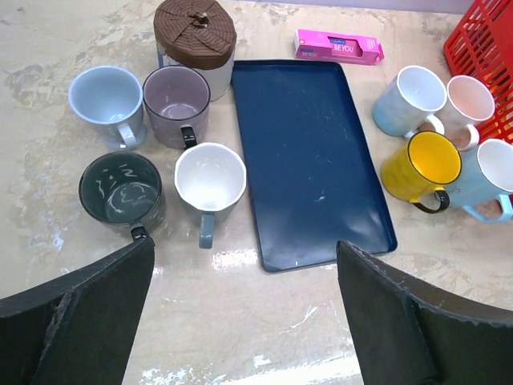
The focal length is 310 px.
Lining my fingers up with the blue tray at x=316, y=192 takes a sideways move of 96 millimetres to the right.
Relative to the gripper, the dark grey mug at x=120, y=188 is on the left.
The approach depth from the fingertips to the handle at x=207, y=216 is about 133 millimetres.
Depth-wise, along the approach, the blue tray at x=316, y=192 lies in front of the fingers by 252 millimetres.
The TCP must translate sideways to align with the handle at x=207, y=216, by 51 millimetres to the left.
